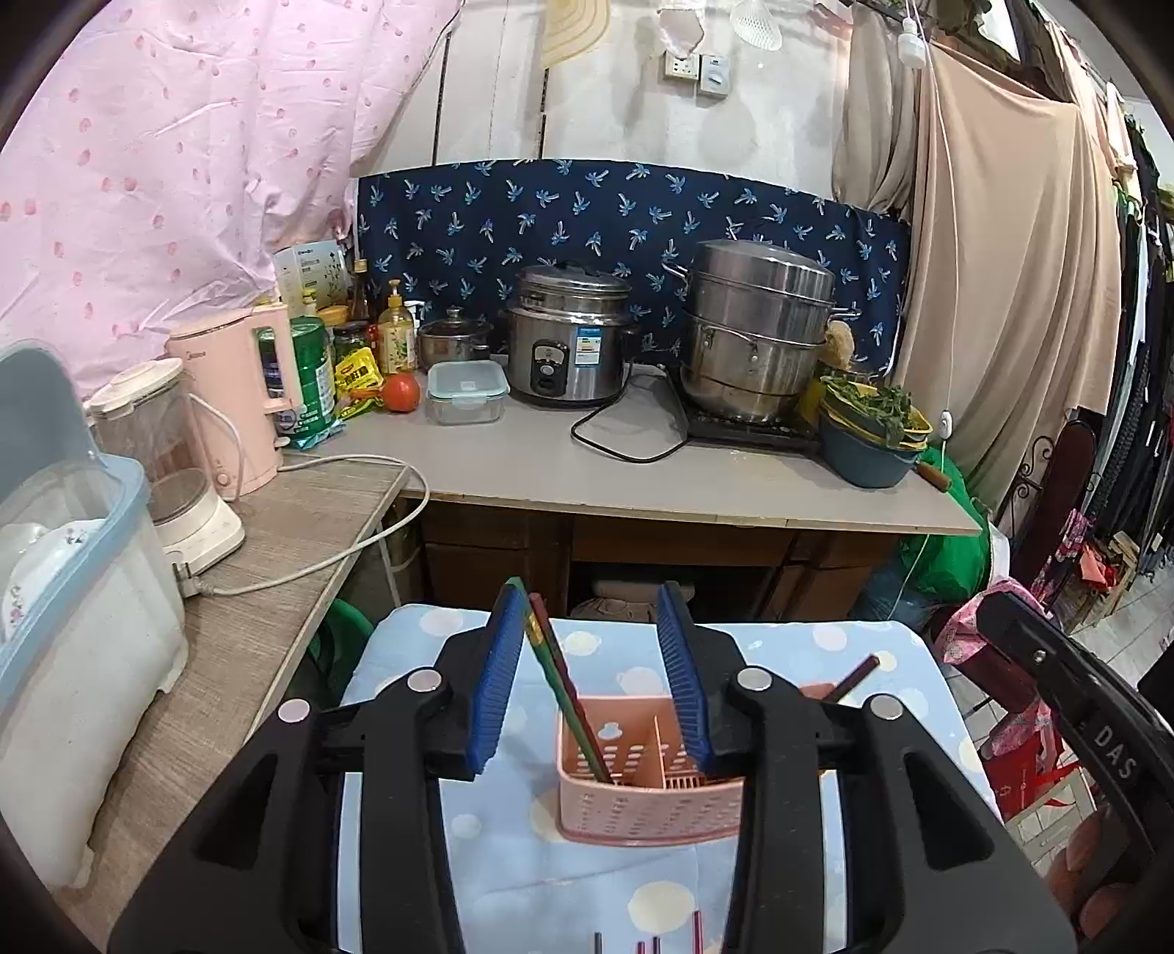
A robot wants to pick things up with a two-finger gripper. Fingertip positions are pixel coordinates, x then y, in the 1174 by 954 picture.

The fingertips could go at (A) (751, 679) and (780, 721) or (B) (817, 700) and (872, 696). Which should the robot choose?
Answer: B

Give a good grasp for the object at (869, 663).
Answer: [[830, 674], [858, 713]]

